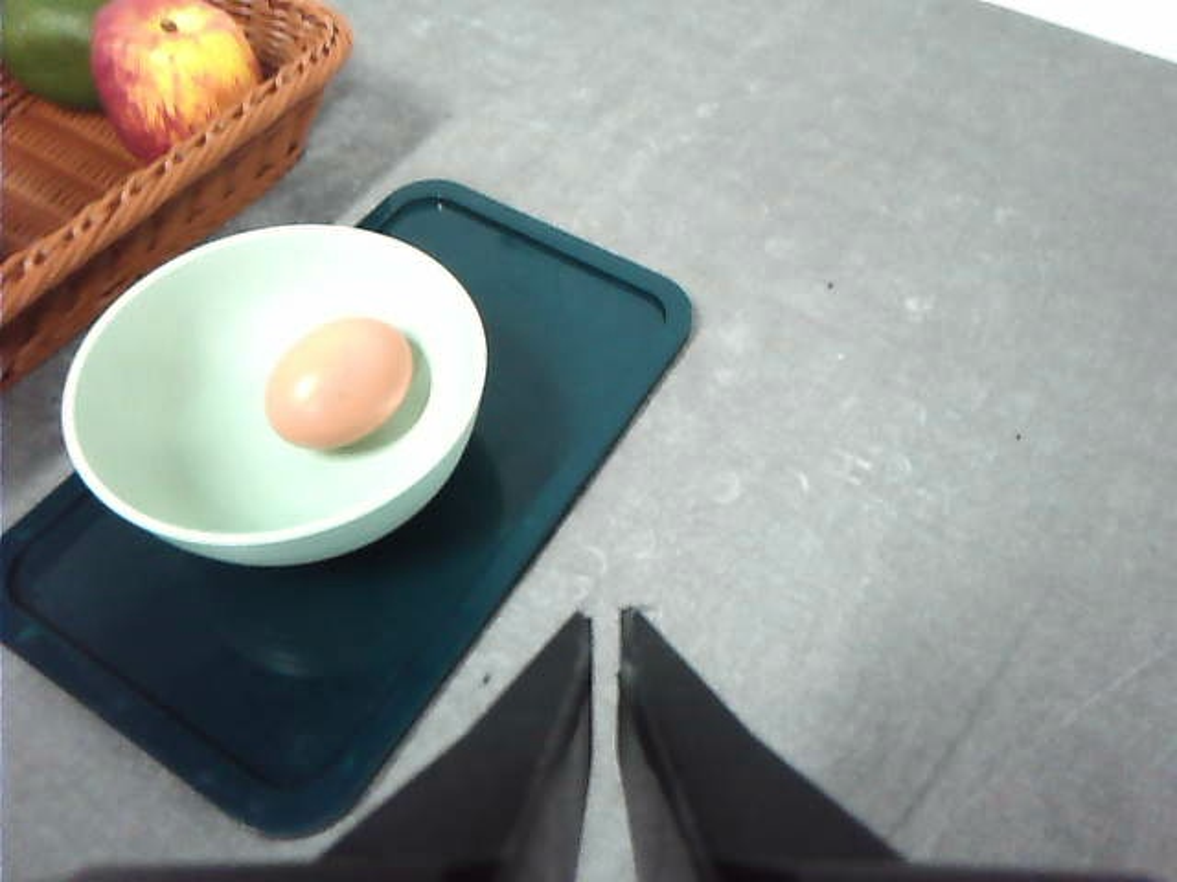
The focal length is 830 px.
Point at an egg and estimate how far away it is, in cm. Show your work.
Pixel: (341, 381)
Edge pixels: (277, 430), (403, 335)
Apparent span = sqrt((403 - 277)^2 + (430 - 335)^2) = 158 px
Physical span ≈ 5.7 cm
Depth = focal length * physical span / apparent span = 830 * 5.7 / 158 = 29.9 cm
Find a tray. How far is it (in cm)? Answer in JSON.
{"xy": [271, 684], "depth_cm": 27.7}
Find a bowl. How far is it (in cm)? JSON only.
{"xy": [173, 441], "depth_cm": 30.4}
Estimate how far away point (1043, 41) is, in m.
0.524
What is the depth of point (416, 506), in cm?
27.6
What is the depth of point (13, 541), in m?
0.299
